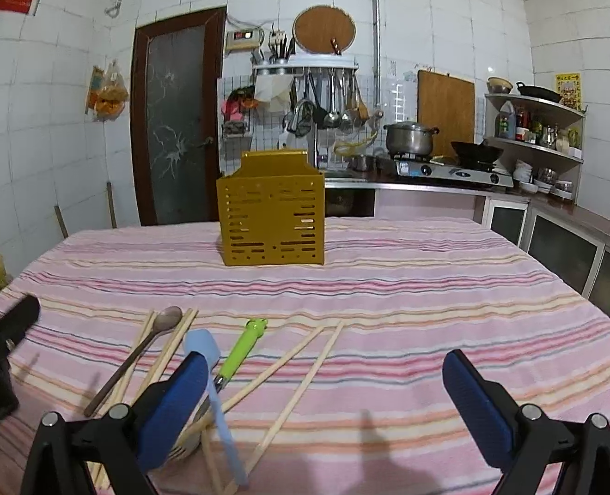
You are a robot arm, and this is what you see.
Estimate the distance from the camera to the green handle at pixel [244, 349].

Maybe 9.6 in.

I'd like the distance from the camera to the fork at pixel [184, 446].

It's about 5.9 in away.

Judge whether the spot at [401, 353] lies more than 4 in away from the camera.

Yes

